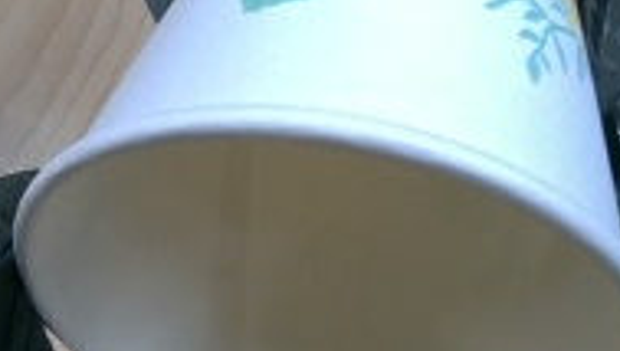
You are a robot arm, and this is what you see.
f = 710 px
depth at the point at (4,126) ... 24 cm
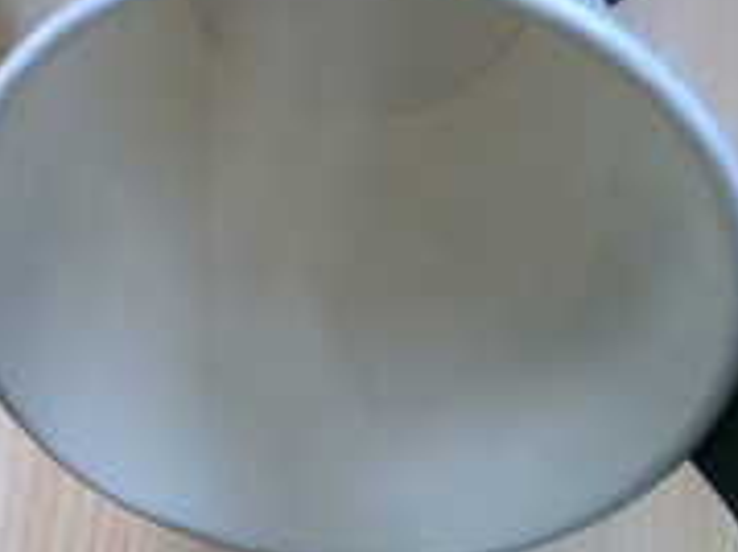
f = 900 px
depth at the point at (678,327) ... 9 cm
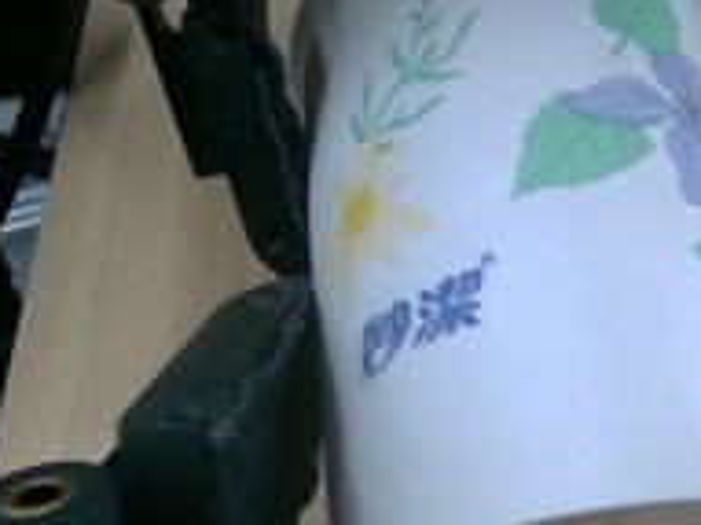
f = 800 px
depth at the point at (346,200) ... 9 cm
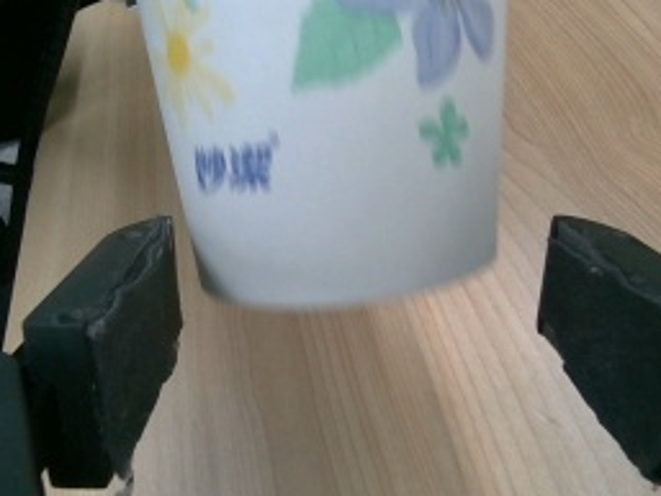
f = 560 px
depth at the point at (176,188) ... 29 cm
